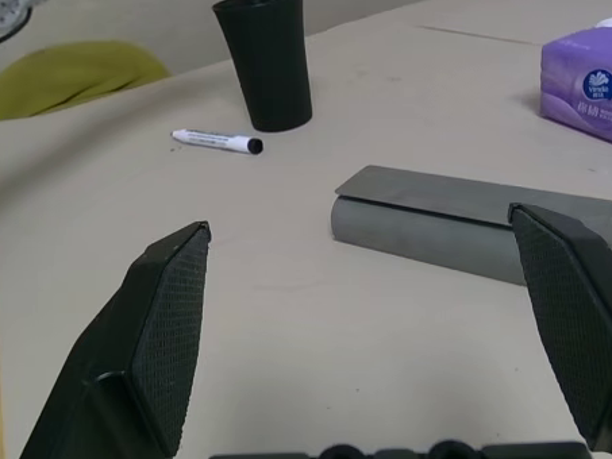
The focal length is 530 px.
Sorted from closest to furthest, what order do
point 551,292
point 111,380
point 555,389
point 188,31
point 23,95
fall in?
point 111,380 → point 551,292 → point 555,389 → point 23,95 → point 188,31

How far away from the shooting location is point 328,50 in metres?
0.733

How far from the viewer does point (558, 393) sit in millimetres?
218

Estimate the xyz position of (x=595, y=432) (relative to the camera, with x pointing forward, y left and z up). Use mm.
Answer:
(88, -48, -34)

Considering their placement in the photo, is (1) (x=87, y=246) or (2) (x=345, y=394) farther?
(1) (x=87, y=246)

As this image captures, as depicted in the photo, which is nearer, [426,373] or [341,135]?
[426,373]

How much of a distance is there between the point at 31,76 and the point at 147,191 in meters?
0.645

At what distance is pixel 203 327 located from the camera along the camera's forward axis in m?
0.293

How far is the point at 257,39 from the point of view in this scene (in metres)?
0.461

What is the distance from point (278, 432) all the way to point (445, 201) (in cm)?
15.5

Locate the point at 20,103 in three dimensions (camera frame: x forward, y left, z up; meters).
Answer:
(0.914, 0.491, 0.218)

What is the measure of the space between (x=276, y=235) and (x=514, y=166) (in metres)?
0.180

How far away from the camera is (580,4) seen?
0.732m

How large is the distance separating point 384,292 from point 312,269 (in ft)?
0.162

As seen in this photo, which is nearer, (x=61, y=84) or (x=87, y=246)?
(x=87, y=246)

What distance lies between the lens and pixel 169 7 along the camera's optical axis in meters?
1.148

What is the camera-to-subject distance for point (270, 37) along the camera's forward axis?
18.16 inches

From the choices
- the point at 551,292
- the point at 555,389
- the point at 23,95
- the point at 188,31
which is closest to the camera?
the point at 551,292

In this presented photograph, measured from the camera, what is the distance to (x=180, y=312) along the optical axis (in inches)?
4.23

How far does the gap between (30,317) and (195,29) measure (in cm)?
101.4

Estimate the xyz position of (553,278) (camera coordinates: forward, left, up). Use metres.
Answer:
(0.104, -0.049, -0.010)

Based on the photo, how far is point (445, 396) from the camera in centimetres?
22.7

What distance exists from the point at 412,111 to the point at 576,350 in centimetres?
43.1
